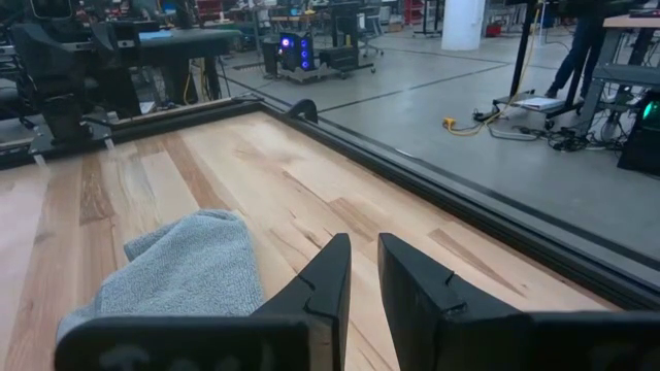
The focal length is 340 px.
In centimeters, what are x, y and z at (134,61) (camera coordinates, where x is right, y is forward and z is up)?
(-30.9, 52.3, 19.9)

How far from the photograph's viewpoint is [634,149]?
211.8cm

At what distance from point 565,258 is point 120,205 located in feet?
1.65

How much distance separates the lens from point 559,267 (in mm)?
285

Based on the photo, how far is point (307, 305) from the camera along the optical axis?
0.202 feet

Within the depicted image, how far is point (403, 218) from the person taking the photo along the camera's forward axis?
370 millimetres

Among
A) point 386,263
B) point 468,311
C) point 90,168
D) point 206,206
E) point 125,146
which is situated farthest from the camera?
point 125,146

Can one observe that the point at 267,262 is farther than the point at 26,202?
No

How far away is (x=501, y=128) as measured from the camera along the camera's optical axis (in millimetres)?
2942

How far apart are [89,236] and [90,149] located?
1.049ft

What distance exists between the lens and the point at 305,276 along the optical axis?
7.4 cm

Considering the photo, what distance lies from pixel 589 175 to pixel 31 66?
8.872ft

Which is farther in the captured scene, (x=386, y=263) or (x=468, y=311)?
(x=386, y=263)

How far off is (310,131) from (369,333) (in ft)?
1.39

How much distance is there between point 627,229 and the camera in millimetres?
1678

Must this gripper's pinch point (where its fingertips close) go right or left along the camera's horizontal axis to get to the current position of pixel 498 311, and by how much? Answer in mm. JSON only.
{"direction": "right", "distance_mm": 19}

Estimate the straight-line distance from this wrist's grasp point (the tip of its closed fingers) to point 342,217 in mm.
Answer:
272

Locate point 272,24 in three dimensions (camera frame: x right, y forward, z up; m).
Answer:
(-0.902, 5.233, 2.563)

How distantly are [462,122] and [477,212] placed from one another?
10.087 ft

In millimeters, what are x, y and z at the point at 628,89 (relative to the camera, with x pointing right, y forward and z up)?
(2096, 2327, 689)

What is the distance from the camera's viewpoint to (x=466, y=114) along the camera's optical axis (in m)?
3.30

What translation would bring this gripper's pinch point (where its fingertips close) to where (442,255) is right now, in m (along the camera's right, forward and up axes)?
(0.096, 0.205, -0.045)

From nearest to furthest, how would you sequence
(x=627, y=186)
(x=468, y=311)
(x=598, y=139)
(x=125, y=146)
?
(x=468, y=311) < (x=125, y=146) < (x=627, y=186) < (x=598, y=139)

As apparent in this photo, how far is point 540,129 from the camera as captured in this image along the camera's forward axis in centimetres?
282.7

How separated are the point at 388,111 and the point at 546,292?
11.317 ft

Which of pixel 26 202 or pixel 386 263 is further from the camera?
pixel 26 202

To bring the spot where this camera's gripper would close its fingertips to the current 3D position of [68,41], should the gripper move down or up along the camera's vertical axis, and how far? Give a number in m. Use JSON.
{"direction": "up", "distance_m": 0.224}
